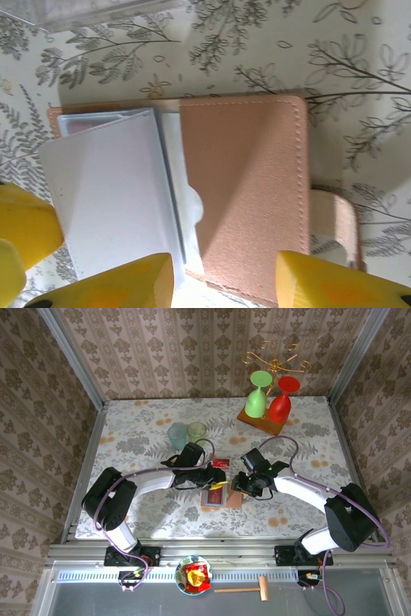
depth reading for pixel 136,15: 14.3 centimetres
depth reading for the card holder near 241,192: 13.1 centimetres
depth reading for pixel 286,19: 11.1 centimetres
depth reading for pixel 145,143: 14.0 centimetres
